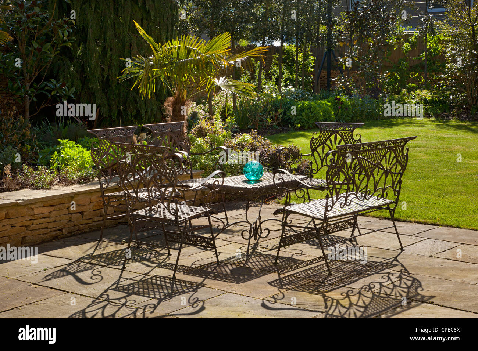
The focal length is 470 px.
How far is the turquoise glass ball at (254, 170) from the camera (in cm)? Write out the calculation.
Opposite edges: (253, 160), (253, 181)
True size ≈ 22.3 cm
Apparent size = 181 - 160 = 21 px
Distance = focal length · true size / apparent size = 470 · 22.3 / 21 = 499.1 cm
